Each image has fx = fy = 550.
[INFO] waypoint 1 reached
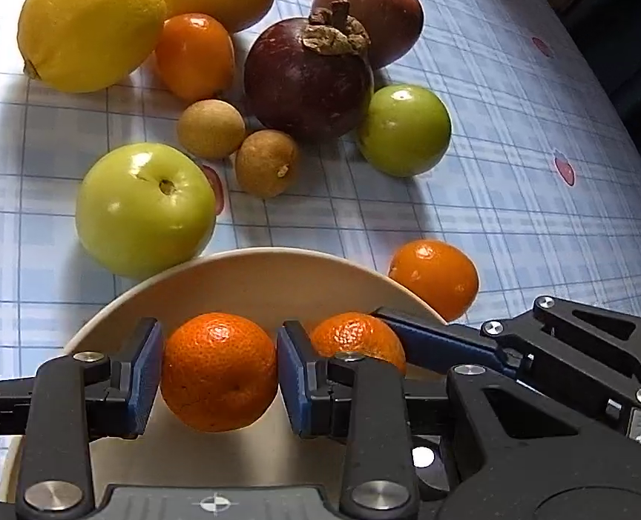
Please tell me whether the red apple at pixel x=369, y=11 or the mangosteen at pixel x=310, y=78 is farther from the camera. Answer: the red apple
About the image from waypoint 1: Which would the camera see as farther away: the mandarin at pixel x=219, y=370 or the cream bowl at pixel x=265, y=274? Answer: the cream bowl
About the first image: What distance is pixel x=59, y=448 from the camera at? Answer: 6.8 cm
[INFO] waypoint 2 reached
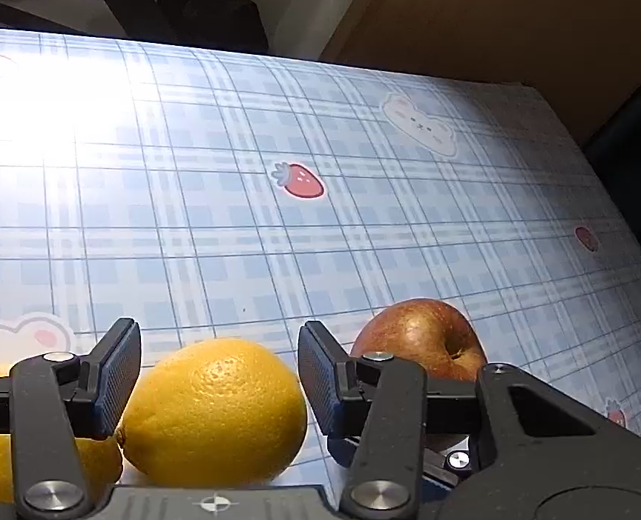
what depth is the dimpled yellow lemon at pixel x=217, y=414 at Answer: 15.7 cm
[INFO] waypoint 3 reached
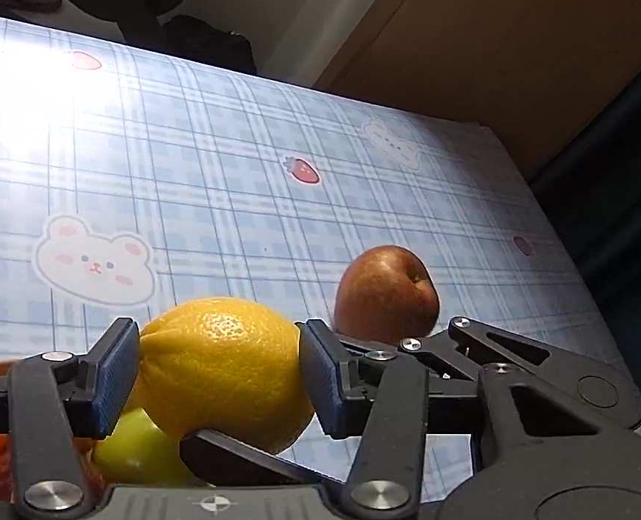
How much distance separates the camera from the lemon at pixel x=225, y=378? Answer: 14.7 cm
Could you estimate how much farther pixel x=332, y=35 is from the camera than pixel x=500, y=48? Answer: 21.3 cm
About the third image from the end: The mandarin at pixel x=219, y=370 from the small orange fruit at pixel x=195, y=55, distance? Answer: 14.1 cm
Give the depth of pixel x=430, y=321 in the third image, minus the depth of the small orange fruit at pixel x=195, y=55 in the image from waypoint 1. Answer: 10.5 cm
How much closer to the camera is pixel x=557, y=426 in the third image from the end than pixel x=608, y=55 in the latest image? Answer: 51.7 cm
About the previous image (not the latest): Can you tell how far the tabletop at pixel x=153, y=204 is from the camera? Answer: 25.0 cm
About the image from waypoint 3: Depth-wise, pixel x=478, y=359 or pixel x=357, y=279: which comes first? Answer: pixel x=478, y=359
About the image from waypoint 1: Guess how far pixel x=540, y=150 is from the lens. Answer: 38.0 cm
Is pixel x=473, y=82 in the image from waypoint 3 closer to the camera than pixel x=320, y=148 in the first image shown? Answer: no
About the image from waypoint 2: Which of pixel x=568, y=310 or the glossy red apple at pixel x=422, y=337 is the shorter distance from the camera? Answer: the glossy red apple at pixel x=422, y=337
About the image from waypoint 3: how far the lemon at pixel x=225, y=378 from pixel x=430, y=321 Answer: 19.2 cm
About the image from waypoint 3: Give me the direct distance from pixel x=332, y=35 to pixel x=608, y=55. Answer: 42.6 cm
